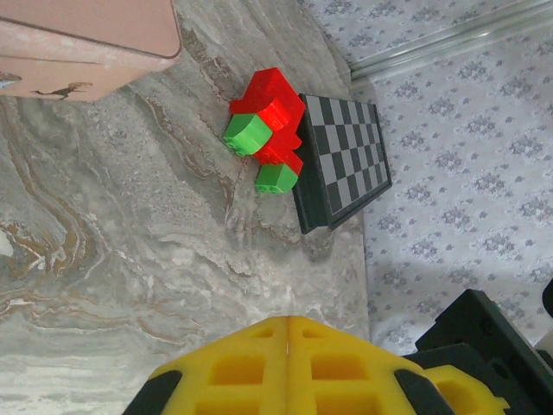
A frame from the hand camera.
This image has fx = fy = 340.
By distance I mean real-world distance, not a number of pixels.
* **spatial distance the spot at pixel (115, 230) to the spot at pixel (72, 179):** 44 millimeters.
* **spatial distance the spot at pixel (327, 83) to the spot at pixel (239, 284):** 421 millimeters.
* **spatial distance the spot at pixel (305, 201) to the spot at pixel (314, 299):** 137 millimeters.
